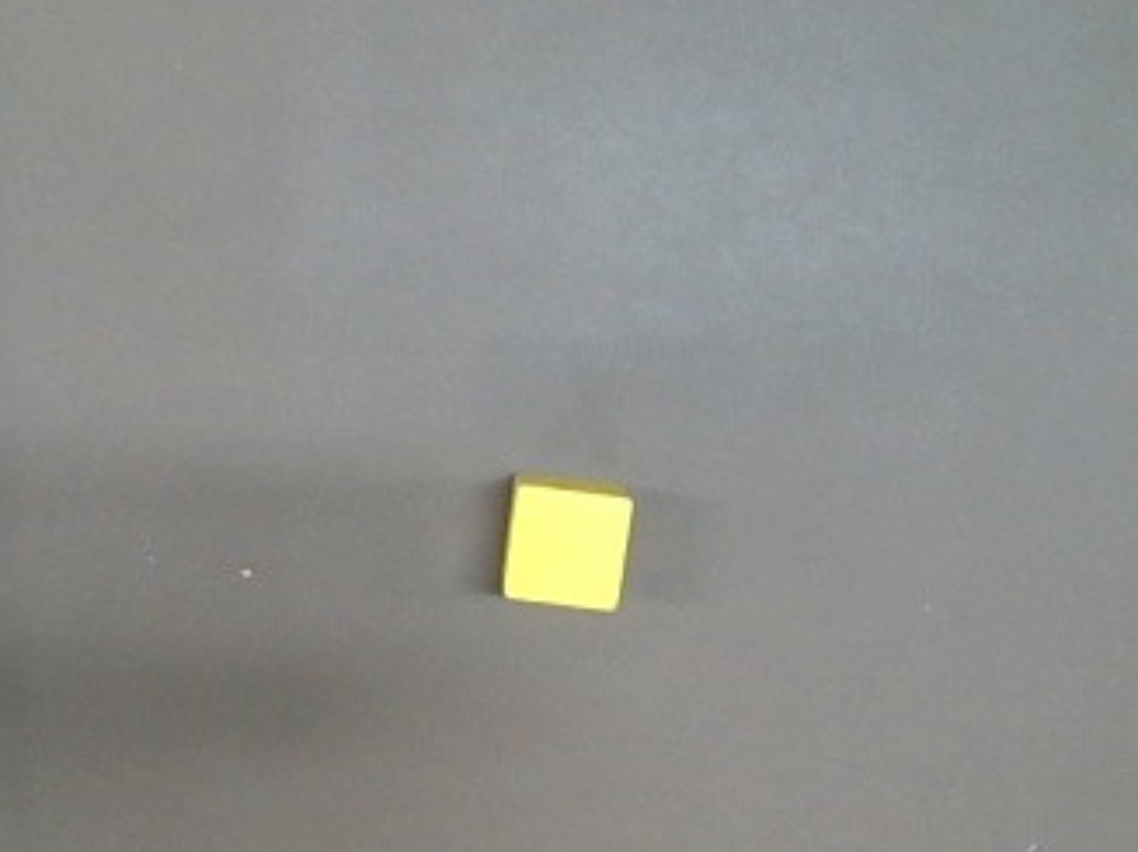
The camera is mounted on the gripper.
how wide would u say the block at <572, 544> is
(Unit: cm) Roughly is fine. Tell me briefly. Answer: It's about 6 centimetres across.
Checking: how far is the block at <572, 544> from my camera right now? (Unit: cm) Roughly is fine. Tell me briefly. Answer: It's roughly 57 centimetres from the lens.
